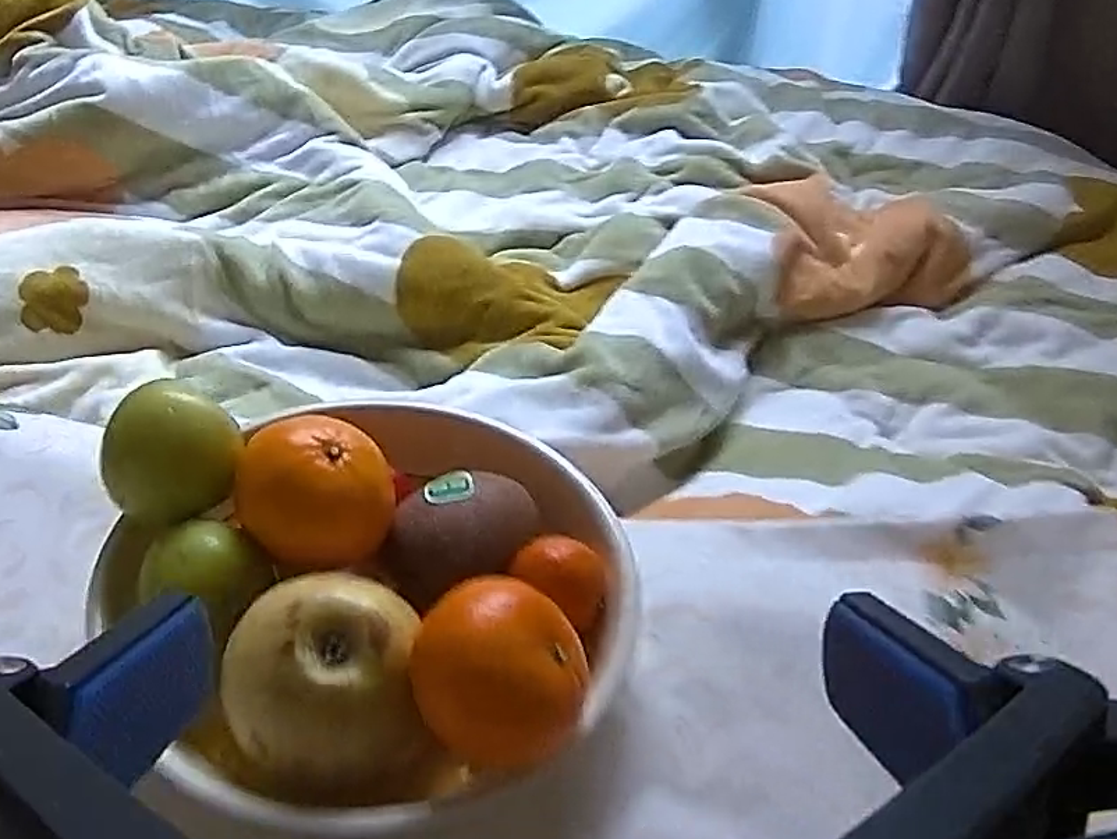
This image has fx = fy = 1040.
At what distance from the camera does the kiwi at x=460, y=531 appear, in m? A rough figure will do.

0.36 m, roughly.

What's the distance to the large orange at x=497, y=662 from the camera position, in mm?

Estimated at 284 mm.

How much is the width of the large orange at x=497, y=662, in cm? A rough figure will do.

Just about 5 cm.

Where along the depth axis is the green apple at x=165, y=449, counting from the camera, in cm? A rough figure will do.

Looks like 35 cm.

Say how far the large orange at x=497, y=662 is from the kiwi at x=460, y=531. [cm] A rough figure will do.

That's roughly 8 cm.

